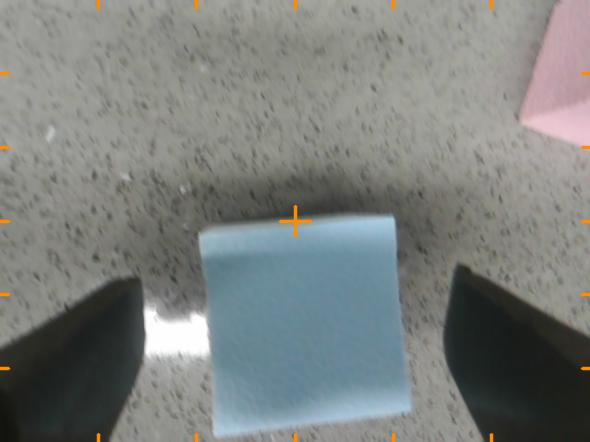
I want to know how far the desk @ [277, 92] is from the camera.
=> About 19.8 centimetres.
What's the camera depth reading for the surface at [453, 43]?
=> About 20.8 centimetres.
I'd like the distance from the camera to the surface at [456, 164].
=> About 20.6 centimetres.
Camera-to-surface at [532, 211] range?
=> About 20.9 centimetres.
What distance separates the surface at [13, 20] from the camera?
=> About 18.7 centimetres.
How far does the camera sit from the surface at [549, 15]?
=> About 21.3 centimetres.
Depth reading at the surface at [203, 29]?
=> About 19.6 centimetres.
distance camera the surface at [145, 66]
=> About 19.3 centimetres.
